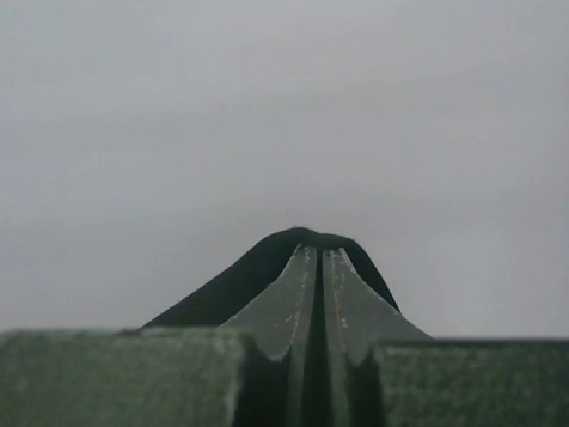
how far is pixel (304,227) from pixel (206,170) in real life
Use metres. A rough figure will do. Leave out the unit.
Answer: 0.16
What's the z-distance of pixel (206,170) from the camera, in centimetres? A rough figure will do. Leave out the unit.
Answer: 66
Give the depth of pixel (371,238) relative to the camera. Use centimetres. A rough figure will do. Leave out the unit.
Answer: 64
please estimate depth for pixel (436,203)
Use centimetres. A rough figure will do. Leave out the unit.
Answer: 61
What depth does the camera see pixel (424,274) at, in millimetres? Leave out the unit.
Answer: 647
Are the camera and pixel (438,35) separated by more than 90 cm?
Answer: no
